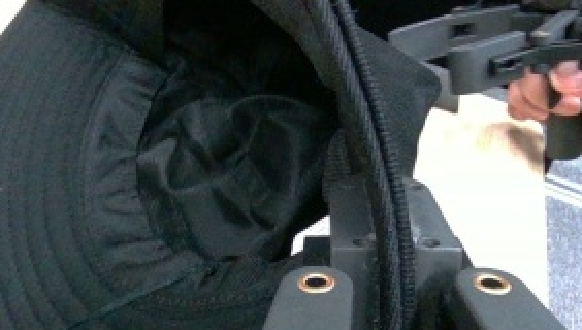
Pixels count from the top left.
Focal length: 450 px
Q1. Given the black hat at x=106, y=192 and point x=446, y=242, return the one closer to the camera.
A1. Point x=446, y=242

